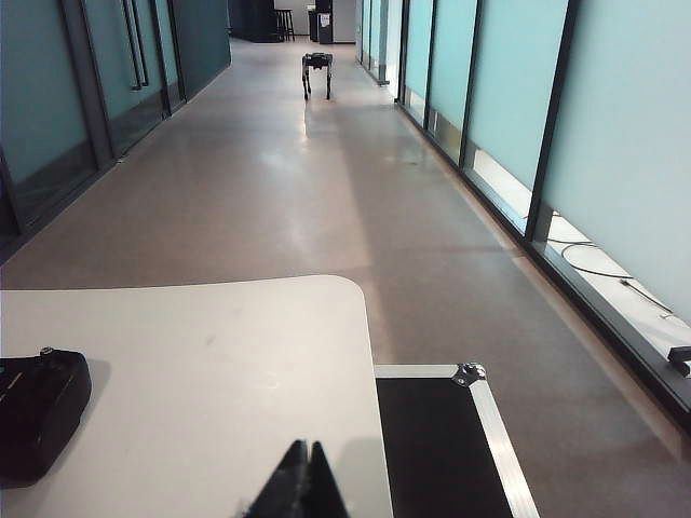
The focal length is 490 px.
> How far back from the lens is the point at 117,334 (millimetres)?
497 mm
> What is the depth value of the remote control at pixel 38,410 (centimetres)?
35.2 cm
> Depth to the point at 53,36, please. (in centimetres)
248.7 cm
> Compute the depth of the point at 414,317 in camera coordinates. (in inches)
67.9 in
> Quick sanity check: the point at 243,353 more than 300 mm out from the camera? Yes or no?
yes
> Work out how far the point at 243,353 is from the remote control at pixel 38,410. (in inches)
6.7 in
